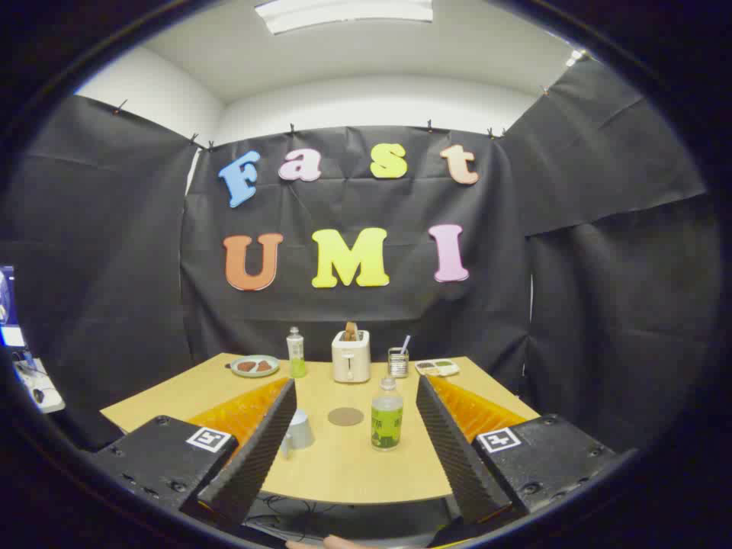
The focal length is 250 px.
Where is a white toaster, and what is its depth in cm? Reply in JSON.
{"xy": [351, 356], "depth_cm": 76.0}
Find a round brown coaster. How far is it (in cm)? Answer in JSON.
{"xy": [345, 416], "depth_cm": 53.8}
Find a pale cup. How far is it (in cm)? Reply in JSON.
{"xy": [300, 429], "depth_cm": 38.7}
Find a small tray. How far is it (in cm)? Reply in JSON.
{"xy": [438, 367], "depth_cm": 82.1}
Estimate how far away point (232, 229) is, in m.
1.12
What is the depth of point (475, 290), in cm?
104.6
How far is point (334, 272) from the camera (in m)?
1.10
